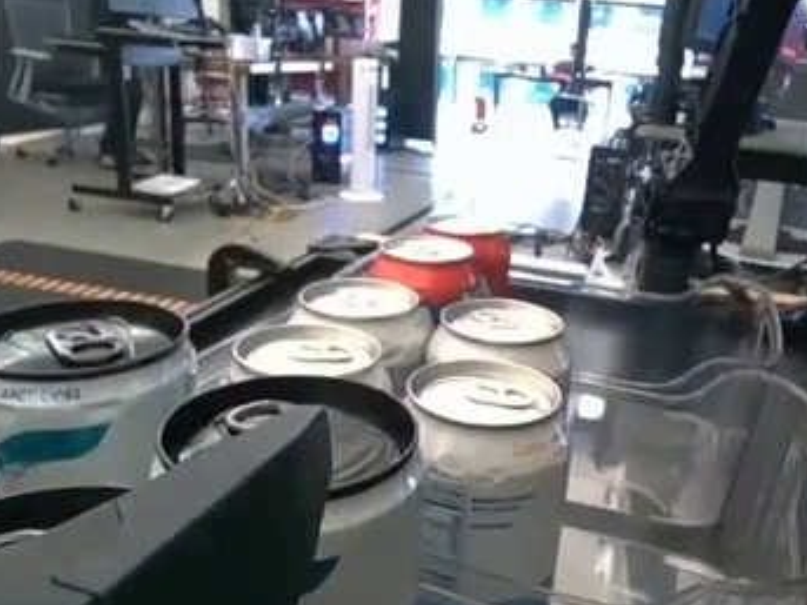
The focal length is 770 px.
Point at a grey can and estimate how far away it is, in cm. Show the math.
Position in the image: (281, 349)
Edge pixels: (233, 349), (381, 359)
Size in pixels = √((381 - 233)² + (359 - 349)²) = 148 px
Physical size ≈ 5.5 cm
Distance = focal length · physical size / size in pixels = 770 · 5.5 / 148 = 28.6 cm
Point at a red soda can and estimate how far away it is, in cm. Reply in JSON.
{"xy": [462, 229], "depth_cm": 51.1}
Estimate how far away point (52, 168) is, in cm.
487.4
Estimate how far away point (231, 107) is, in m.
4.254
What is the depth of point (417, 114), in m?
4.858
